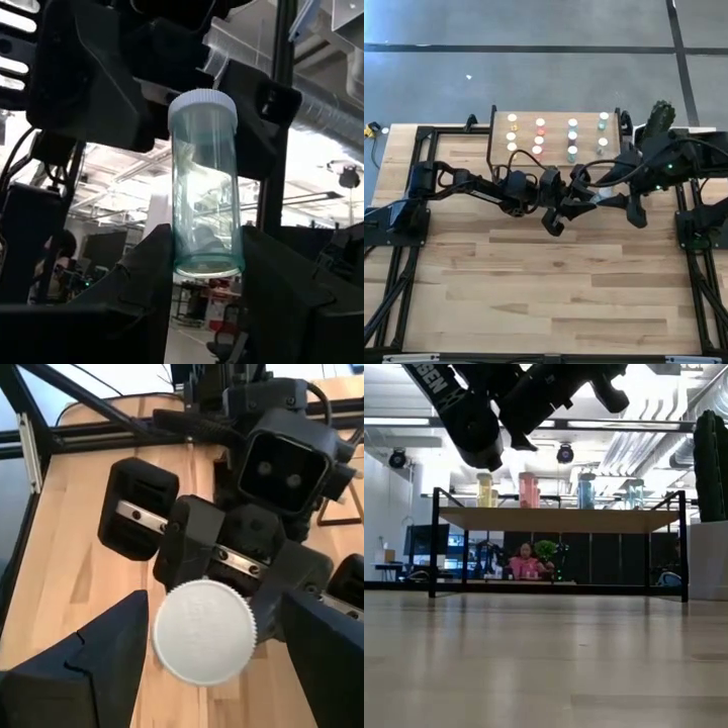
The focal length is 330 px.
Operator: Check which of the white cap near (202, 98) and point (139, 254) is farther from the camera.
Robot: the white cap near (202, 98)
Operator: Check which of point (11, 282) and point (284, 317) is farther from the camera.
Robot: point (11, 282)
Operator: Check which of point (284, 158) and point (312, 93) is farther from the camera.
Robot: point (312, 93)
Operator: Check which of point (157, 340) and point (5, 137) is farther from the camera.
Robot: point (5, 137)
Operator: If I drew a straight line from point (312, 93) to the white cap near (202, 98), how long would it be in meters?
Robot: roughly 3.10 m
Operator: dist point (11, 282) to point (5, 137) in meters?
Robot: roughly 5.01 m
